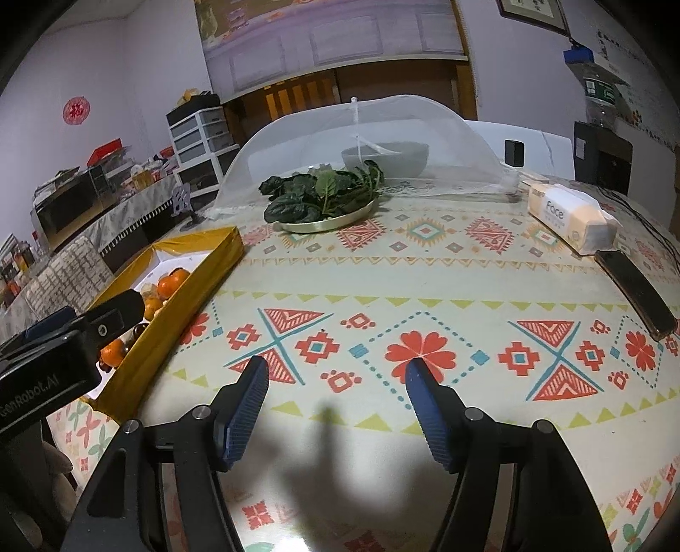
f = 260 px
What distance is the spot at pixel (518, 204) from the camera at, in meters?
0.364 meters, roughly.
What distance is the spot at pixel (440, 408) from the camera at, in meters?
0.078 meters, roughly.
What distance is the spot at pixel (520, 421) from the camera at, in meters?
0.125 meters, roughly.
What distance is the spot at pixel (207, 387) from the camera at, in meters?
0.196 meters, roughly.
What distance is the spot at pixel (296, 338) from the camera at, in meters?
0.226 meters, roughly.
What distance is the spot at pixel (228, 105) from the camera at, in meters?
1.295 meters, roughly.
